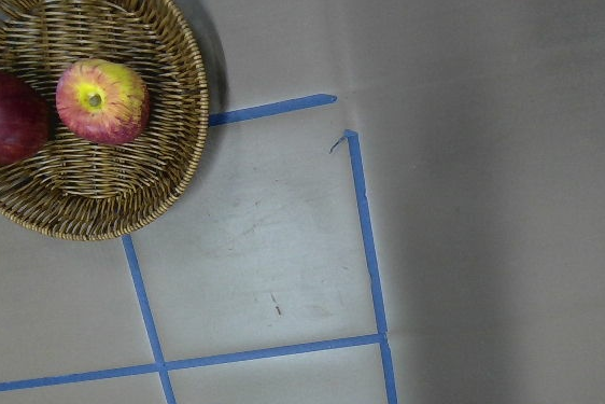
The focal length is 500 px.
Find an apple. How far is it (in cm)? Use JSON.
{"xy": [102, 96], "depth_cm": 39.2}
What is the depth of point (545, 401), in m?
0.504
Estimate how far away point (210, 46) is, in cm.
44.3
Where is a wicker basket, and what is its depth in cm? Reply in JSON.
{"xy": [81, 190], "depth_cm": 47.7}
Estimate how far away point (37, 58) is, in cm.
45.3
